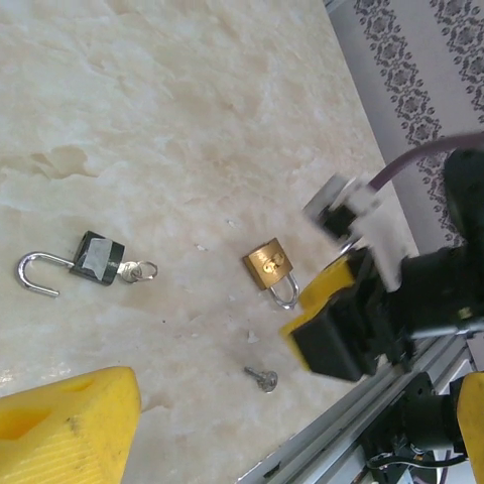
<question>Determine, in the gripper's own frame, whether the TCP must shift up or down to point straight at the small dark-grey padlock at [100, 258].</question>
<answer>down</answer>
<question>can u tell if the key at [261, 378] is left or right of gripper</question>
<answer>left</answer>
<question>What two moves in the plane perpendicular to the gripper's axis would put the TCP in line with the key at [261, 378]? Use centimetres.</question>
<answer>left 3.5, then down 20.0</answer>
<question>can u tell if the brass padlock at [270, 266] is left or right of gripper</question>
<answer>left</answer>
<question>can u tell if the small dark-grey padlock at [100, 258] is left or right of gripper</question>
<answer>left</answer>
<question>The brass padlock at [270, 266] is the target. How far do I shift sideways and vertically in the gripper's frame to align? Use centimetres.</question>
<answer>left 3.0, then down 12.6</answer>
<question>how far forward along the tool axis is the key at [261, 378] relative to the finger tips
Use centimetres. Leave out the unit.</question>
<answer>20.6</answer>
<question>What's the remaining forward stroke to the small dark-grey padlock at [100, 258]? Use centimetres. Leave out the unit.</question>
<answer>17.7</answer>
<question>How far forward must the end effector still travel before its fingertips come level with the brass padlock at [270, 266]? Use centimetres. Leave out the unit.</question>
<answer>28.6</answer>
